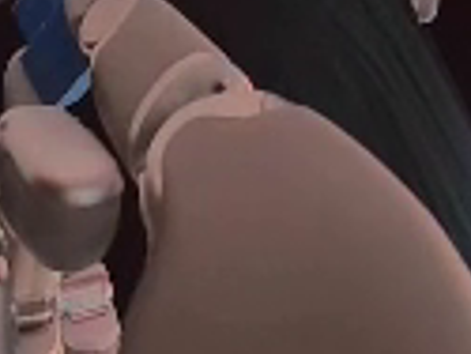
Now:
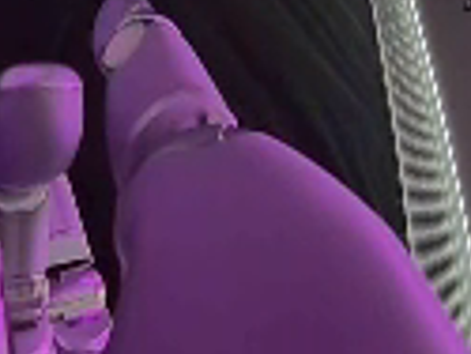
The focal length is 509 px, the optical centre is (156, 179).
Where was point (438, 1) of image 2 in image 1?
out of view
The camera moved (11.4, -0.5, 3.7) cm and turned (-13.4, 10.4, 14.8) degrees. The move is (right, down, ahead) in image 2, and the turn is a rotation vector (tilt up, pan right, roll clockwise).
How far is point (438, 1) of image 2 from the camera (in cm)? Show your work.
Same point in image 1: out of view, so can't triangulate
Estimated depth ≈ 205.7 cm
